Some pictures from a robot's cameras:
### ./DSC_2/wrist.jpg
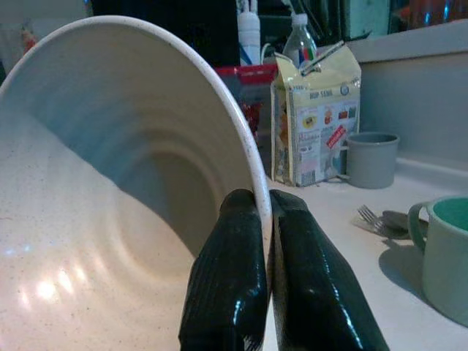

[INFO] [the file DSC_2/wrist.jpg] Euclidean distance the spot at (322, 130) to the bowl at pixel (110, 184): 424 mm.
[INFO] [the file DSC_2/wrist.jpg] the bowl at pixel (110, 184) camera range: 166 mm.
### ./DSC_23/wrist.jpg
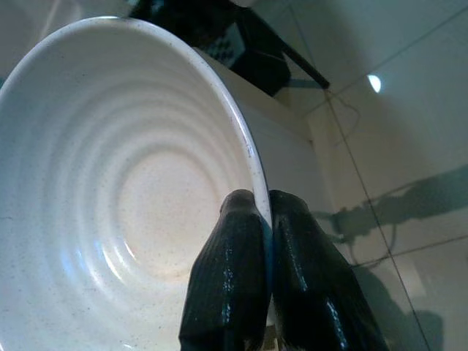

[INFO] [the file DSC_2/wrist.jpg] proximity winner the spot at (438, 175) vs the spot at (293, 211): The spot at (293, 211).
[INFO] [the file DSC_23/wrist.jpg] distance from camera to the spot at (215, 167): 126 mm.
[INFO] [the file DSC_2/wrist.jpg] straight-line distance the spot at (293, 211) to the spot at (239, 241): 18 mm.
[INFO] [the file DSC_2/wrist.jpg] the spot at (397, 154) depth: 538 mm.
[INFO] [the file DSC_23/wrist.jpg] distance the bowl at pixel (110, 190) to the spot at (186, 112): 68 mm.
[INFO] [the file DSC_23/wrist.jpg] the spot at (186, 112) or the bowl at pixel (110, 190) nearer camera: The spot at (186, 112).
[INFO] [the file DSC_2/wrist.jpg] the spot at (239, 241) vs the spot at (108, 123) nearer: The spot at (239, 241).
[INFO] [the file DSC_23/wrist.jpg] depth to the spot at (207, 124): 120 mm.
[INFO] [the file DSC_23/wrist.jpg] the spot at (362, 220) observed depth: 896 mm.
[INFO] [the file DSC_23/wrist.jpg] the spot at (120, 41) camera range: 109 mm.
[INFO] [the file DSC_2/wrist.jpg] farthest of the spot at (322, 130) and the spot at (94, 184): The spot at (322, 130).
